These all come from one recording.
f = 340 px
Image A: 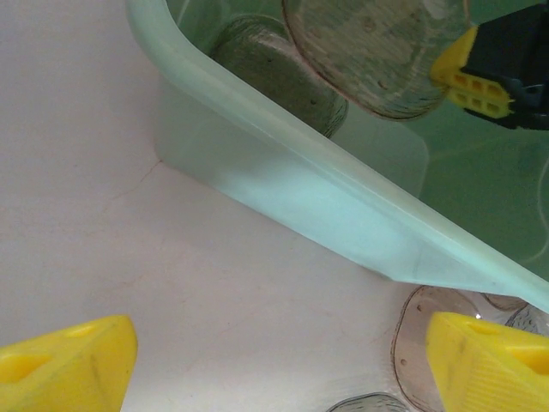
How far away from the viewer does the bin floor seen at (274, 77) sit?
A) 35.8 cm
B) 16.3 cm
A
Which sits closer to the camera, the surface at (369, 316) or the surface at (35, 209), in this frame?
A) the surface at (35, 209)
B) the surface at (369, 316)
A
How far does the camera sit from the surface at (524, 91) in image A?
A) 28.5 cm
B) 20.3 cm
B
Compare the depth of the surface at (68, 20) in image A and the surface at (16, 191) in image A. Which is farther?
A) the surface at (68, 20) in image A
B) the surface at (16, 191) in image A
A
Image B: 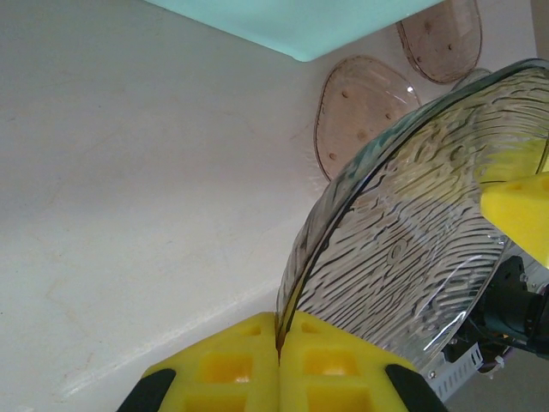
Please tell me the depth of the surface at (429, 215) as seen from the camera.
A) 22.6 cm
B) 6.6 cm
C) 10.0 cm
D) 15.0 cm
D
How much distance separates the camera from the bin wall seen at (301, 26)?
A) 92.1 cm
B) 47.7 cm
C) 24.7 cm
C
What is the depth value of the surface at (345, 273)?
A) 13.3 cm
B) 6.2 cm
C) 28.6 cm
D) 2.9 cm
A
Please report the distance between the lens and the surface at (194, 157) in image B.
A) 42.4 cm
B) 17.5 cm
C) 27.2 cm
C
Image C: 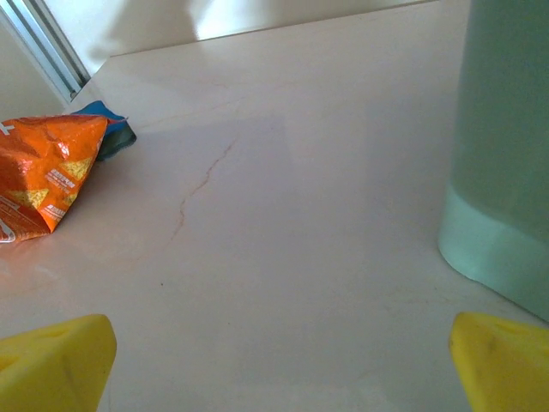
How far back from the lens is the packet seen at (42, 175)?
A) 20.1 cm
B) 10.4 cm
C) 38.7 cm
A
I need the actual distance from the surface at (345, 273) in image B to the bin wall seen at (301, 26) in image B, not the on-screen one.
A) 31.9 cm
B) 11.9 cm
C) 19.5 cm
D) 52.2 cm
C
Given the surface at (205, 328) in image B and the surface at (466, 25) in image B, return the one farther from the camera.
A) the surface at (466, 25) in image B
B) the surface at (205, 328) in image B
A
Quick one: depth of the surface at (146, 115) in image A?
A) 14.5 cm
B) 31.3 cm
B
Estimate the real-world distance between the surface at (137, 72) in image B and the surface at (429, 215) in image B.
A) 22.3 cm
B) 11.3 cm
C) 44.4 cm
A
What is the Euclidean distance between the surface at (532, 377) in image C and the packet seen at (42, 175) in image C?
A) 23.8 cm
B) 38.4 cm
A
